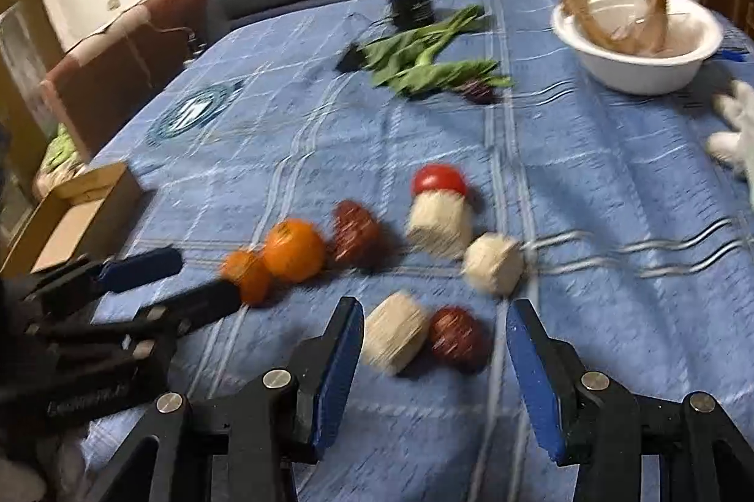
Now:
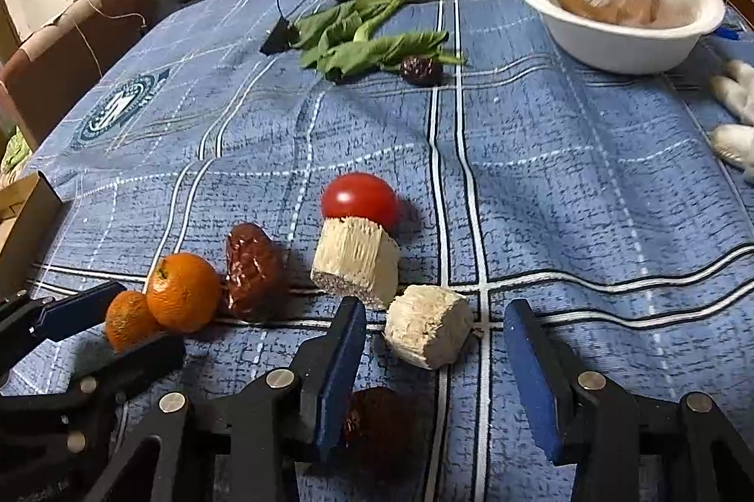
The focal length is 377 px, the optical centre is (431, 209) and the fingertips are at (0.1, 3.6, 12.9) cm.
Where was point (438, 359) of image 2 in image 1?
[501, 287]
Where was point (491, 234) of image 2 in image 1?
[535, 209]
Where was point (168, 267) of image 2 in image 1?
[289, 227]
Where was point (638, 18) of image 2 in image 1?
[650, 48]
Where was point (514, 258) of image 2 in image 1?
[552, 224]
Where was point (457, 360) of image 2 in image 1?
[513, 292]
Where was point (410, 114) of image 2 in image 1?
[472, 125]
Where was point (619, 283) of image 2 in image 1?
[628, 245]
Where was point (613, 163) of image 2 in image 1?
[627, 163]
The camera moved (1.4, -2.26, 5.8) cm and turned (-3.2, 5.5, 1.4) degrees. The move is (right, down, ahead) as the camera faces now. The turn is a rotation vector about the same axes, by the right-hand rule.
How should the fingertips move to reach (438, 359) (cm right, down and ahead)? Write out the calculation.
Same point in image 1: (501, 287)
Lens distortion: small
Corrected for the turn = (501, 287) rotated by (3.2, -5.5, -1.4) degrees = (465, 263)
Parallax in y = 263 − 359 = -96 px
Pixels from centre = 263 − 209 = 54 px
Depth = (focal length × move down − pixels from centre × move ahead) / parallax = (377 × (-2.26) − 54 × 5.8) / (-96) = (-852.02 − 313.2) / (-96) = -1165.22 / (-96) = 12.1 cm
Right of the camera ≈ 0.2 cm
Down from the camera ≈ 5.1 cm
From the fingertips = (right, down, depth) − fingertips = (0.2, 5.1, 12.1) − (0.1, 3.6, 12.9) = (0.1, 1.5, -0.8) cm
If I closed now, would that point be between the fingertips? maybe
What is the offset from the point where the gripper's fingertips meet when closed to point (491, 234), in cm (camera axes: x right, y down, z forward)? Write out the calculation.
Same point in image 1: (535, 209)
Lens distortion: small
Corrected for the turn = (535, 209) rotated by (3.2, -5.5, -1.4) degrees = (497, 186)
Parallax in y = 186 − 234 = -48 px
Pixels from centre = 186 − 209 = -23 px
Depth = (focal length × move down − pixels from centre × move ahead) / parallax = (377 × (-2.26) − (-23) × 5.8) / (-48) = (-852.02 − (-133.4)) / (-48) = -718.62 / (-48) = 15.0 cm
Right of the camera = (x − centre x) × depth / focal length = (491 − 431) × 15.0 / 377 = 2.4 cm
Down from the camera = (y − centre y) × depth / focal length = (234 − 209) × 15.0 / 377 = 1.0 cm
From the fingertips = (right, down, depth) − fingertips = (2.4, 1.0, 15.0) − (0.1, 3.6, 12.9) = (2.3, -2.6, 2.1) cm
If I closed now, would that point be between the fingertips? no
